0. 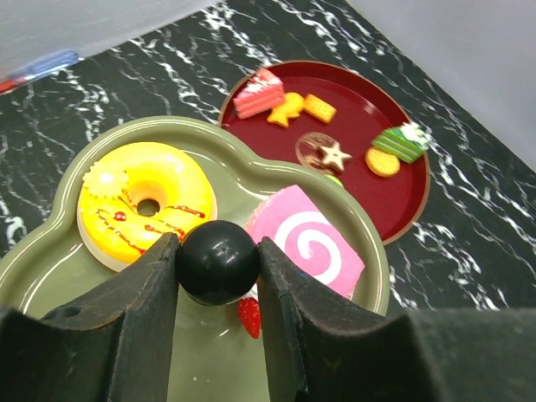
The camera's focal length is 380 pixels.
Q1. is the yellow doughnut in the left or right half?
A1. left

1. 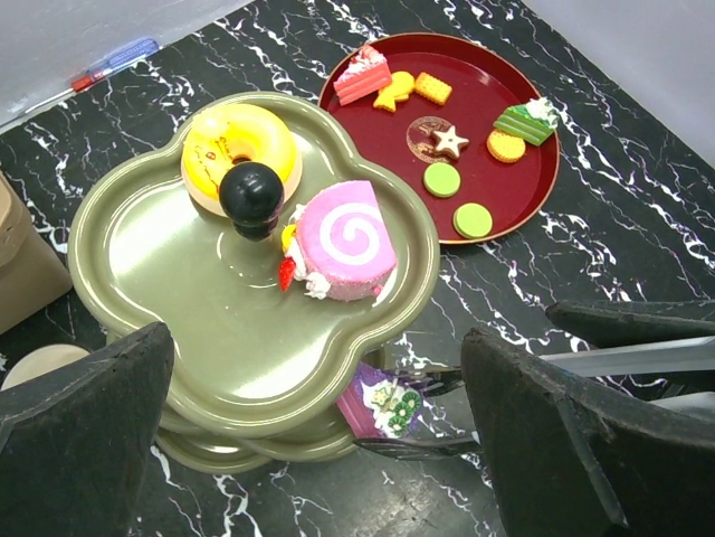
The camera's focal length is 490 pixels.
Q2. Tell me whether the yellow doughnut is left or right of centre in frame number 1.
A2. left

